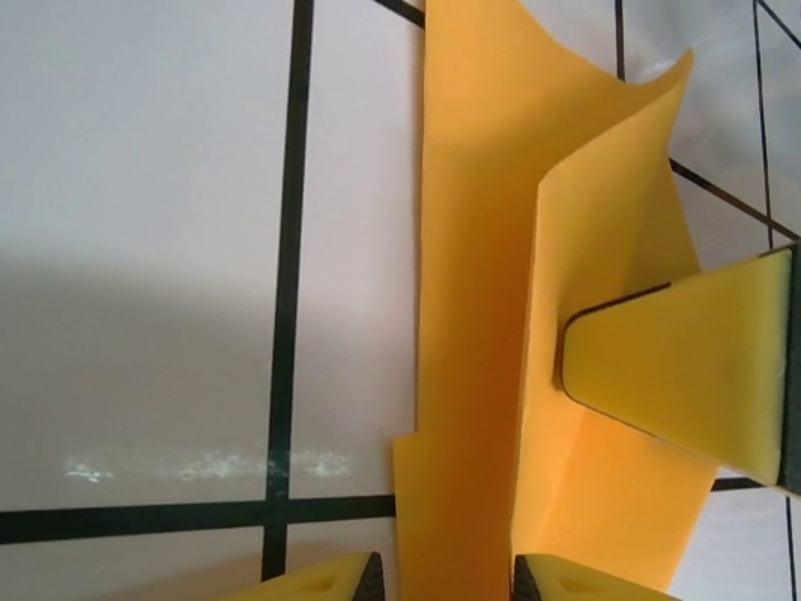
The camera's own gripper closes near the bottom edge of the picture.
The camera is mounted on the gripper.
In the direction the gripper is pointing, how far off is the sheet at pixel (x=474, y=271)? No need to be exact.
0.05 m
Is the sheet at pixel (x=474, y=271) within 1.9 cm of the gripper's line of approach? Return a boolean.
false
